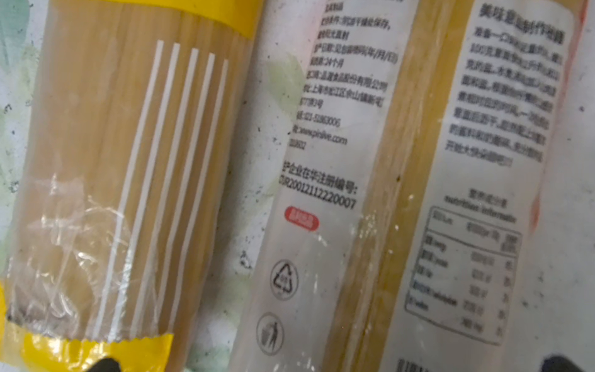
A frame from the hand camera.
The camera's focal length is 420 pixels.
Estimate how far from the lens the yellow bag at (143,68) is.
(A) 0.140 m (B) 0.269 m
(A)
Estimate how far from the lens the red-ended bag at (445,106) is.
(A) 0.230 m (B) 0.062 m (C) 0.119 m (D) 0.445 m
(C)
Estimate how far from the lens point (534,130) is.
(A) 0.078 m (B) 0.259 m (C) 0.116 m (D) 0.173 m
(C)
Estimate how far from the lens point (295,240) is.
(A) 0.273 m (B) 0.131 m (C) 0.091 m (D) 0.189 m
(B)
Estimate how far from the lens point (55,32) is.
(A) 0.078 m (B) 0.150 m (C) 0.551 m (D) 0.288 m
(B)
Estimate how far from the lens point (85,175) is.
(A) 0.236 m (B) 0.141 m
(B)
